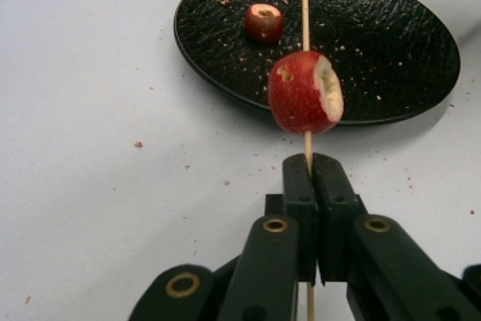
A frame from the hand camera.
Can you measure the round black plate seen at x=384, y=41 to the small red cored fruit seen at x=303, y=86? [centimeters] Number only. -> 18.7
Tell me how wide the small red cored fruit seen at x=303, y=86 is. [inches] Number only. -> 0.9
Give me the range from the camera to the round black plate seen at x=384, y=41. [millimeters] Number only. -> 234
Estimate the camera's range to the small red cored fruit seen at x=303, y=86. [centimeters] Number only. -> 8.3
